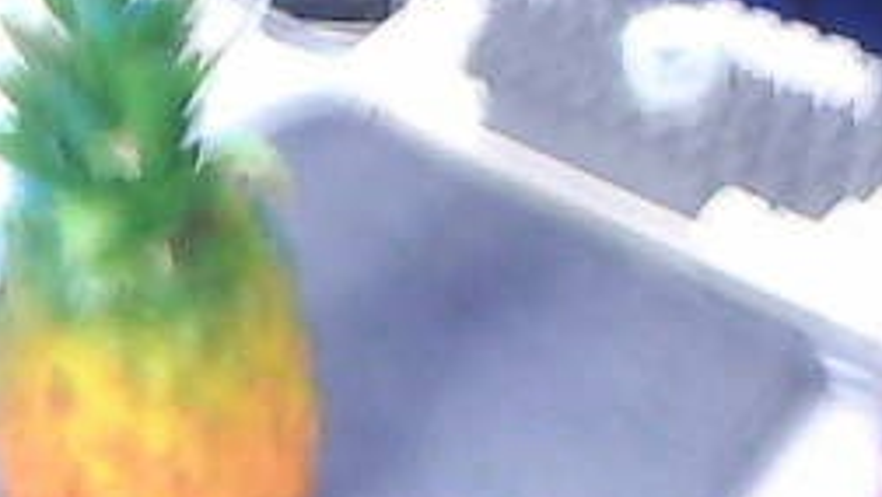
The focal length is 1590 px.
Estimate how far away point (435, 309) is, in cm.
61.3
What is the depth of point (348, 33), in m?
0.793
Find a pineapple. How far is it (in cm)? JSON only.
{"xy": [152, 418], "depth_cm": 45.5}
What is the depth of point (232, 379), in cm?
46.7
